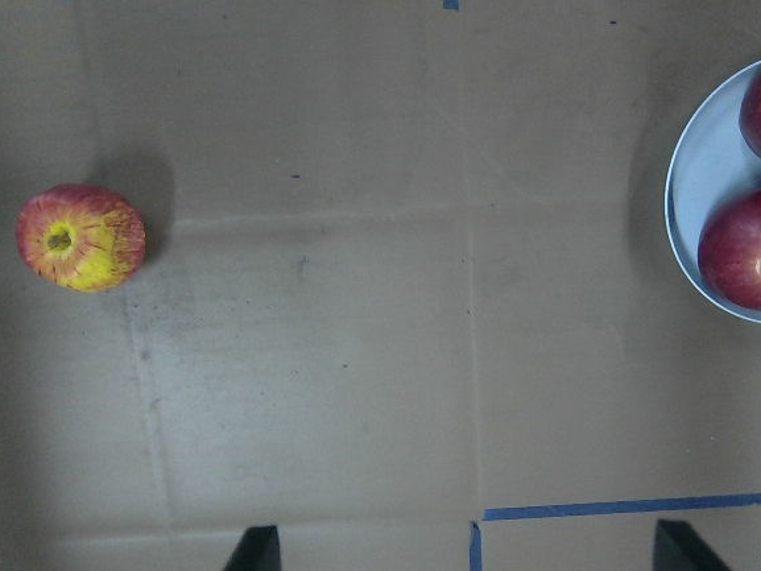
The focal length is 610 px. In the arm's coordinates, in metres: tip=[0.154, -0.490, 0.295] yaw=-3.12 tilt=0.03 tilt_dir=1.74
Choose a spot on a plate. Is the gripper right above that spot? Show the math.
Plate: pixel (715, 168)
Going straight down, the gripper lands at: (435, 342)
Gap right in the image ≈ 0.197 m
Gap up in the image ≈ 0.120 m
Image right, in the arm's axes = (cos(yaw), sin(yaw)) = (cos(-3.12), sin(-3.12)) = (-1.000, -0.022)
Image up, in the arm's axes = (-sin(yaw), cos(yaw)) = (0.022, -1.000)
Move = gap right * image right + gap up * image up = 0.197 * (-1.000, -0.022) + 0.120 * (0.022, -1.000) = (-0.194, -0.124) m
Goal = tip + move = (0.154, -0.490) + (-0.194, -0.124) = (-0.040, -0.614) m
Distance to move = sqrt((-0.194)^2 + (-0.124)^2) = 0.230 m
Lined up (within 0.02 m)? 0.230 >= 0.02, so no
